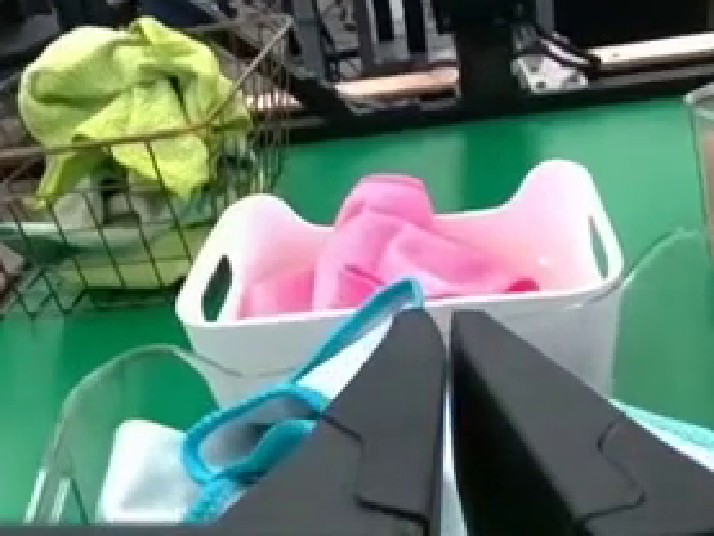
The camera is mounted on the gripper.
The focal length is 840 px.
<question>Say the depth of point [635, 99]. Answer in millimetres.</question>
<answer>Maybe 754 millimetres.</answer>
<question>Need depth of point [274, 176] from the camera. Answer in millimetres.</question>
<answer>The camera is 721 millimetres from point [274, 176].</answer>
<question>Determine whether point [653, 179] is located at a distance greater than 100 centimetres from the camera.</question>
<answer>no</answer>
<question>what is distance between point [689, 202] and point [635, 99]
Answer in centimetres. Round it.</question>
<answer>They're about 22 centimetres apart.</answer>
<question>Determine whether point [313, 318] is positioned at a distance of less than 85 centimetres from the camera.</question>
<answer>yes</answer>
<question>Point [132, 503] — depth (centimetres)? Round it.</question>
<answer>Looks like 23 centimetres.</answer>
